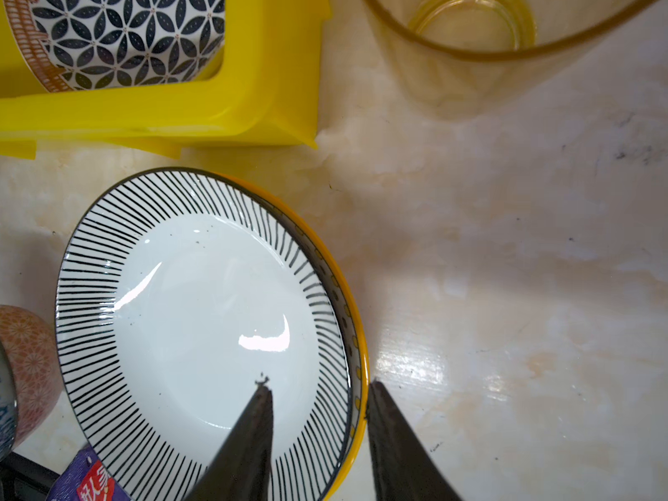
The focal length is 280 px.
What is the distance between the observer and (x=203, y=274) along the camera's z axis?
188mm

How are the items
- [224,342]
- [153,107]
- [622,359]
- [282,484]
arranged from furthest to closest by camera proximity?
[224,342]
[282,484]
[622,359]
[153,107]

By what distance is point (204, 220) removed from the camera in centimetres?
16.9

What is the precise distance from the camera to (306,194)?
175 mm

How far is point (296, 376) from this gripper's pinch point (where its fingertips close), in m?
0.095

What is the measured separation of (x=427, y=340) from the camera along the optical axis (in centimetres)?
17.0

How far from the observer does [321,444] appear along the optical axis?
0.165 m

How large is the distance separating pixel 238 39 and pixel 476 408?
7.84 inches

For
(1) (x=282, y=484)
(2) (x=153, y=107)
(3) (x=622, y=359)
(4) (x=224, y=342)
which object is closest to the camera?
(2) (x=153, y=107)

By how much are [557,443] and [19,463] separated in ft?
1.604

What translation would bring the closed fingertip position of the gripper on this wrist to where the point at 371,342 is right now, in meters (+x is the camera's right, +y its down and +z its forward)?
(0.029, 0.007, 0.082)

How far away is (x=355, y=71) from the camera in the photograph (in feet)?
0.523

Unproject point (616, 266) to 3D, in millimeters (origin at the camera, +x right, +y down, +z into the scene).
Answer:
(135, 7, 143)

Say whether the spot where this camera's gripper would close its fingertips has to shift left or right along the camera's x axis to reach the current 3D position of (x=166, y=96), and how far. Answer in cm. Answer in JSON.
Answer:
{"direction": "left", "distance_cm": 4.6}

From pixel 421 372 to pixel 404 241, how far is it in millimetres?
74

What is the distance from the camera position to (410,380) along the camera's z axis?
175 mm

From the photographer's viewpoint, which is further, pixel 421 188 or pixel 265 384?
pixel 265 384

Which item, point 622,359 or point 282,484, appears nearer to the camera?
point 622,359

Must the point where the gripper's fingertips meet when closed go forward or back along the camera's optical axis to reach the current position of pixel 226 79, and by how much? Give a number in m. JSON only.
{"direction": "back", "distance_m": 0.018}

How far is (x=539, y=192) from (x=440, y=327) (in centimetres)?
8.3

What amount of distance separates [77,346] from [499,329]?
0.269 metres

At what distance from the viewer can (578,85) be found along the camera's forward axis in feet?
0.449

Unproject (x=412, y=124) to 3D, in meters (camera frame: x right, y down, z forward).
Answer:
(0.043, -0.066, 0.156)

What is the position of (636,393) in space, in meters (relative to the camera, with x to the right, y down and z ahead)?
(0.147, 0.065, 0.149)

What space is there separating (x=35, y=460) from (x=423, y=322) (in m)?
0.419

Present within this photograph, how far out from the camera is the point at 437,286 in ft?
0.540
